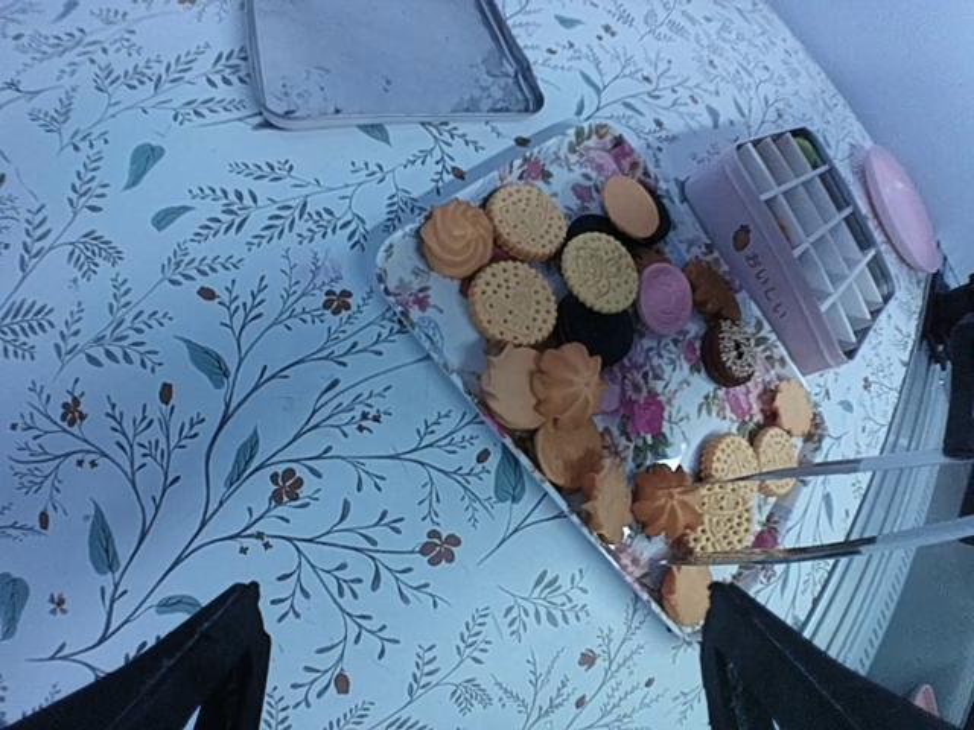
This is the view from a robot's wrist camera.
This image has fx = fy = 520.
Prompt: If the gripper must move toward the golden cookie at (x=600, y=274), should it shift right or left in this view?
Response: right

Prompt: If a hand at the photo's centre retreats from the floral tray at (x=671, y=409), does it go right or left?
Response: left

